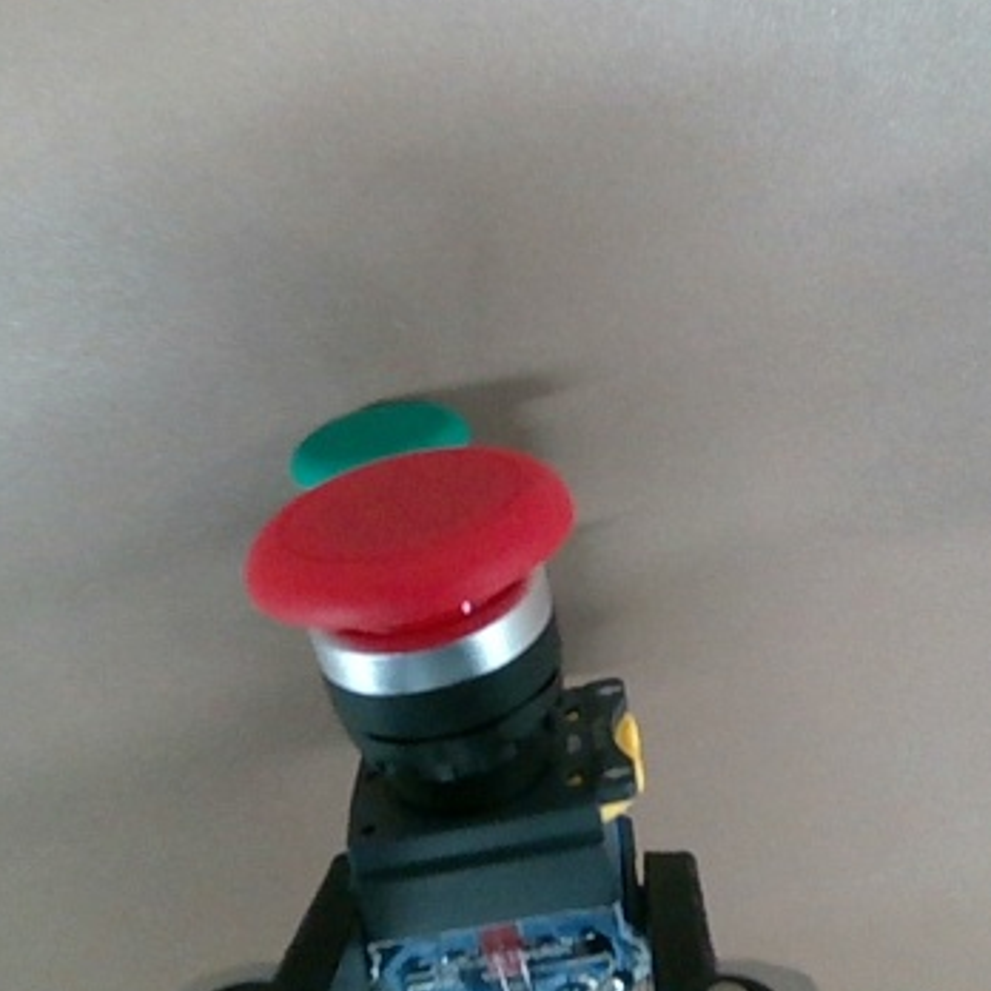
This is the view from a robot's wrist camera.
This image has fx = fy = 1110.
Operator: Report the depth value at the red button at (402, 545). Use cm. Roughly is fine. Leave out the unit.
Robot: 13
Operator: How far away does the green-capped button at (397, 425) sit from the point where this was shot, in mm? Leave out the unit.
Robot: 240
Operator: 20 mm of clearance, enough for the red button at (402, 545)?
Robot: No
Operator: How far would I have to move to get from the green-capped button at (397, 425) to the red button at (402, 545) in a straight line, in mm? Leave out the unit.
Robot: 116
